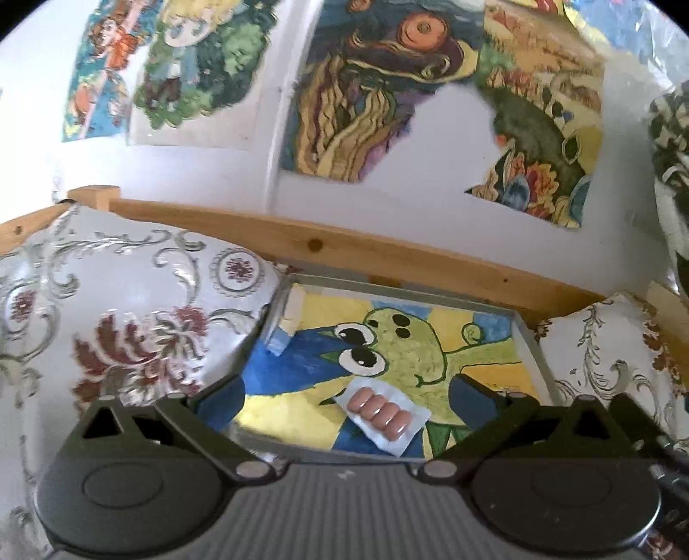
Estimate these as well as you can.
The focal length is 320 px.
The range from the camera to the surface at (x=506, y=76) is 370 mm.
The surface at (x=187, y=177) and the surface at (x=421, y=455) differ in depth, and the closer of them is the surface at (x=421, y=455).
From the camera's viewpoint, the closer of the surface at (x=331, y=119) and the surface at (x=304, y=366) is the surface at (x=304, y=366).
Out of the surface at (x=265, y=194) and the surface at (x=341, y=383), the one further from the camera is the surface at (x=265, y=194).
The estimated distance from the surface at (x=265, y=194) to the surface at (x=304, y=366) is 282 mm.
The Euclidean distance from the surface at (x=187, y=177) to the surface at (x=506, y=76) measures 551 mm.
